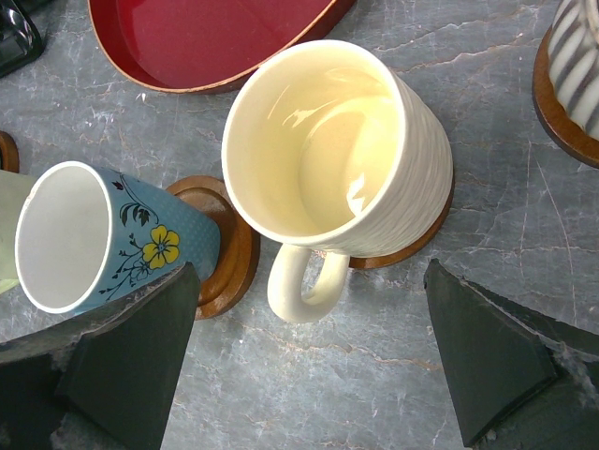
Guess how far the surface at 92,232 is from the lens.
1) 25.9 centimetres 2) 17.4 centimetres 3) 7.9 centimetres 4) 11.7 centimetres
1)
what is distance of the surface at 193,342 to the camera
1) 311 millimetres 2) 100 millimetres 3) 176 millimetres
1)
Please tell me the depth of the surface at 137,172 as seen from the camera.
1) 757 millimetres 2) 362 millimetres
2)
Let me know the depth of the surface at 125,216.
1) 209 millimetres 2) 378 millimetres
1)
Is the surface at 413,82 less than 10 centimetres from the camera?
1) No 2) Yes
1)
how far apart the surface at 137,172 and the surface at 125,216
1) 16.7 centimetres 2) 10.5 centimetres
1)
